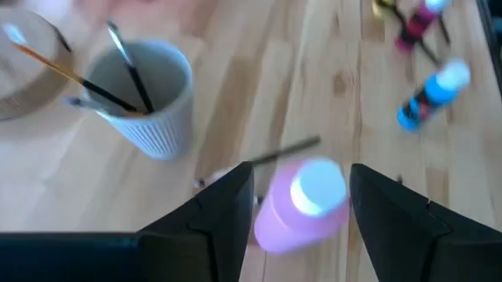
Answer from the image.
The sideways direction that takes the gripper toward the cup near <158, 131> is left.
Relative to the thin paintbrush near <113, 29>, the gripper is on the right.
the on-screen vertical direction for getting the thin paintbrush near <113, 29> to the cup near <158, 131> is down
